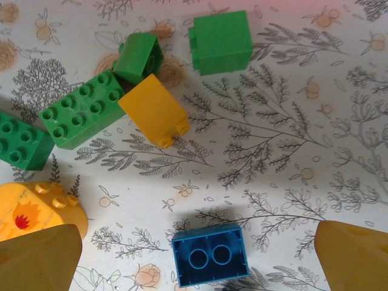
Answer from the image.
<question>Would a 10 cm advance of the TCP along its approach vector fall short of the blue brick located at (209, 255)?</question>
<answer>no</answer>
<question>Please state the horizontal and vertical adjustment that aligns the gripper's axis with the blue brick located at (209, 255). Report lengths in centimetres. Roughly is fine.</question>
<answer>right by 1 cm, then down by 7 cm</answer>
